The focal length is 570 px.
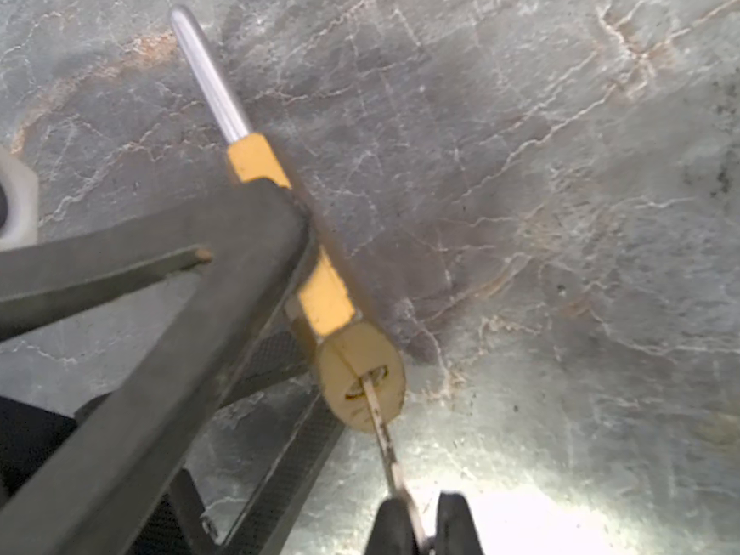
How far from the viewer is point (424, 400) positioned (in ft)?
0.521

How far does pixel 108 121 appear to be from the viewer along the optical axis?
21.0cm

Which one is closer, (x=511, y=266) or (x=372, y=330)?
(x=372, y=330)

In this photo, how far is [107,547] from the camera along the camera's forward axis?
87 mm

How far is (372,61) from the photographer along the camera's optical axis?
6.32 inches

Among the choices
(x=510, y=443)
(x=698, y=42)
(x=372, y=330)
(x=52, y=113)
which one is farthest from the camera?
(x=52, y=113)

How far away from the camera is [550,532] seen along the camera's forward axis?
0.477 feet

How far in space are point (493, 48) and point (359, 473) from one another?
0.380 feet

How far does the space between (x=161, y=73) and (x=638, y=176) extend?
6.21 inches

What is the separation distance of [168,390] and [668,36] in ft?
0.412

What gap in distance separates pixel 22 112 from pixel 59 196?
0.039 m

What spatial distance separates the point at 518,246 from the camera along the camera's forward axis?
0.144 meters

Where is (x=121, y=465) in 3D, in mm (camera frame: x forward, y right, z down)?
(85, -33, 23)

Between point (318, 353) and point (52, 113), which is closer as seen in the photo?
point (318, 353)

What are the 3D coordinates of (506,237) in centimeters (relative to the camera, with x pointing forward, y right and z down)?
(14.6, 3.6, -1.0)

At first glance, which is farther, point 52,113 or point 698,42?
point 52,113

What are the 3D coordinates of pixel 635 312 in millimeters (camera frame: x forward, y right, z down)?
(132, 63, 7)

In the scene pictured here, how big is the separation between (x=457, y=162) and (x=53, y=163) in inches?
6.35

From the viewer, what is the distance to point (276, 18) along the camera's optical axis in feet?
0.574

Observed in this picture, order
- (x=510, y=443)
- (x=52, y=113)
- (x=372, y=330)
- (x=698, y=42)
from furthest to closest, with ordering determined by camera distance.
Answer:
(x=52, y=113)
(x=510, y=443)
(x=698, y=42)
(x=372, y=330)

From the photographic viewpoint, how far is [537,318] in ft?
0.470

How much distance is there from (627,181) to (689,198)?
0.046ft

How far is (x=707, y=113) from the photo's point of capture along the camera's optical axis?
0.400 ft
